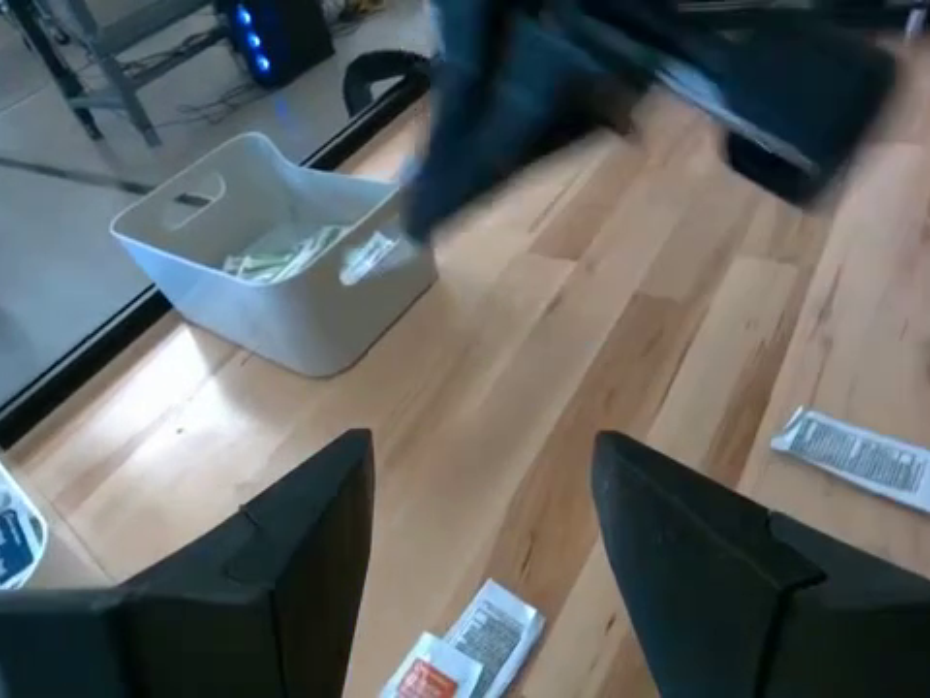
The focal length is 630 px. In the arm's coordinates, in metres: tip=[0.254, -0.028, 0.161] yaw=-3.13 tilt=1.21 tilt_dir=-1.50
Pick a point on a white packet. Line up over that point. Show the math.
White packet: at (888, 466)
Spot straight below the gripper: below the picture
Offset right in the picture ≈ 0.161 m
Offset up in the picture ≈ 0.099 m
Picture right, in the arm's axes = (cos(yaw), sin(yaw)) = (cos(-3.13), sin(-3.13)) = (-1.000, -0.012)
Picture up, in the arm's axes = (-sin(yaw), cos(yaw)) = (0.012, -1.000)
Move = offset right · picture right + offset up · picture up = 0.161 · (-1.000, -0.012) + 0.099 · (0.012, -1.000) = (-0.160, -0.101) m
New position = tip + move = (0.254, -0.028) + (-0.160, -0.101) = (0.094, -0.129) m
Length of the move = √((-0.160)² + (-0.101)²) = 0.189 m
Lined up to begin with (within 0.02 m)? 0.189 ≥ 0.02, so no
